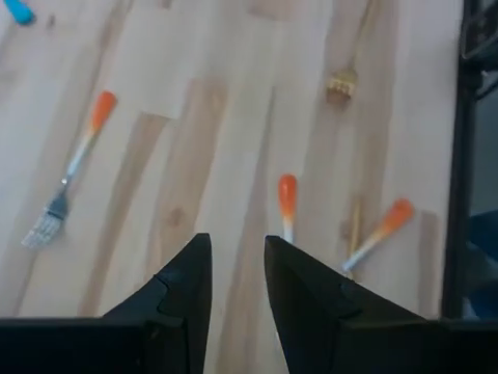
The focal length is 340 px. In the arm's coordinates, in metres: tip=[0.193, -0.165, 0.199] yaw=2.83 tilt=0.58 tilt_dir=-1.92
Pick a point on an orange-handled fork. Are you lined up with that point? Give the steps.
Orange-handled fork: pixel (47, 226)
Spot straight below the gripper: (214, 262)
Error right in the image: about -0.162 m
Error up in the image: about 0.034 m
Image right, in the arm's axes = (cos(yaw), sin(yaw)) = (cos(2.83), sin(2.83)) = (-0.952, 0.307)
Image up, in the arm's axes = (-sin(yaw), cos(yaw)) = (-0.307, -0.952)
Move = error right * image right + error up * image up = -0.162 * (-0.952, 0.307) + 0.034 * (-0.307, -0.952) = (0.144, -0.082) m
New position = tip + move = (0.193, -0.165) + (0.144, -0.082) = (0.337, -0.247) m
Length of the move = sqrt(0.144^2 + (-0.082)^2) = 0.166 m
Lined up (within 0.02 m)? 0.166 >= 0.02, so no
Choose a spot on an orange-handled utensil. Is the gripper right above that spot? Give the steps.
Orange-handled utensil: pixel (399, 213)
Spot straight below the gripper: (214, 262)
Error right in the image: about 0.178 m
Error up in the image: about 0.046 m
Image right, in the arm's axes = (cos(yaw), sin(yaw)) = (cos(2.83), sin(2.83)) = (-0.952, 0.307)
Image up, in the arm's axes = (-sin(yaw), cos(yaw)) = (-0.307, -0.952)
Move = error right * image right + error up * image up = 0.178 * (-0.952, 0.307) + 0.046 * (-0.307, -0.952) = (-0.184, 0.011) m
New position = tip + move = (0.193, -0.165) + (-0.184, 0.011) = (0.009, -0.154) m
Length of the move = sqrt((-0.184)^2 + 0.011^2) = 0.184 m
Lined up (within 0.02 m)? 0.184 >= 0.02, so no
